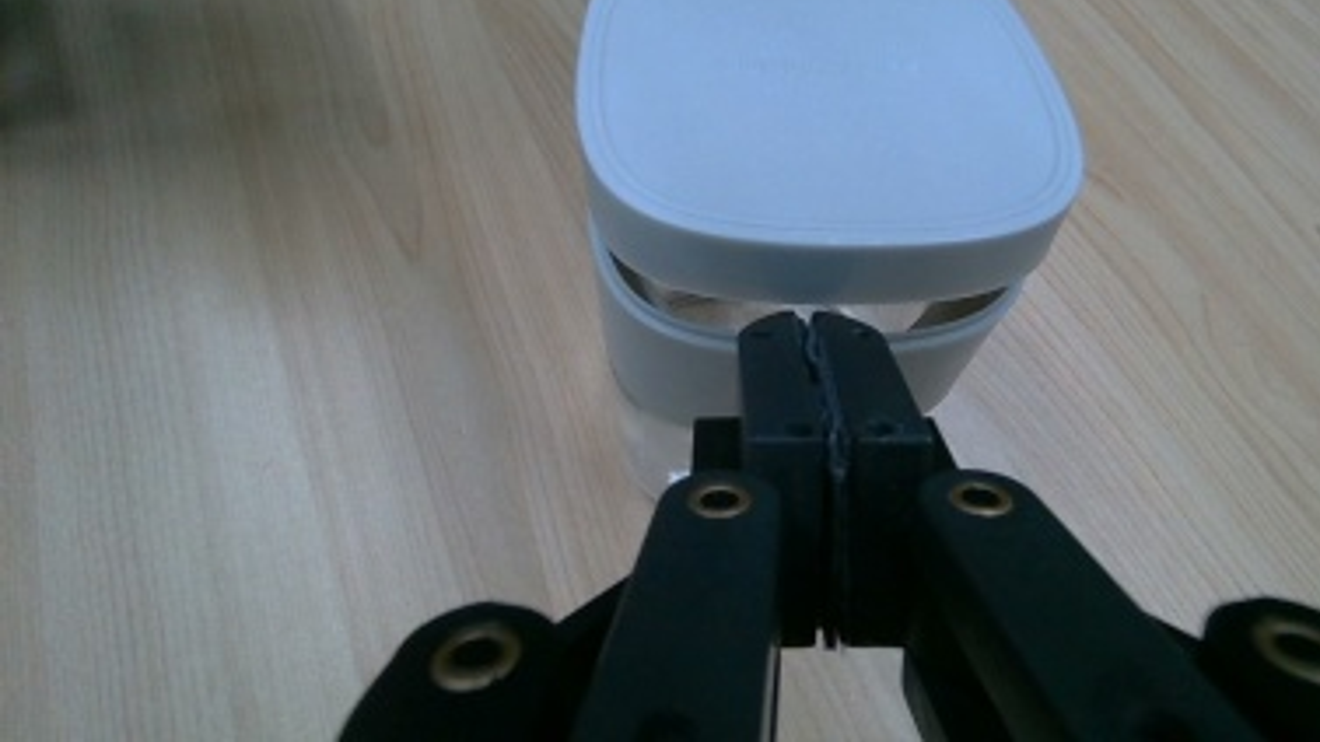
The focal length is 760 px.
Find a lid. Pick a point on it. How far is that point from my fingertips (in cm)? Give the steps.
Where the fingertips would meet: at (801, 365), depth ≈ 11.2 cm
Lid: at (828, 127), depth ≈ 12.2 cm
Forward = object depth - fingertip depth = 12.2 - 11.2 = 1.0 cm
Right of the fingertips ≈ 0.5 cm
Down from the fingertips ≈ -3.8 cm
Total distance = √(forward² + right² + down²) = √(1.0² + 0.5² + (-3.8)²) = 4.0 cm
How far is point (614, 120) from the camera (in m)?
0.119
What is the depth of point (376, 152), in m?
0.250
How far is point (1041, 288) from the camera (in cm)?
24.9
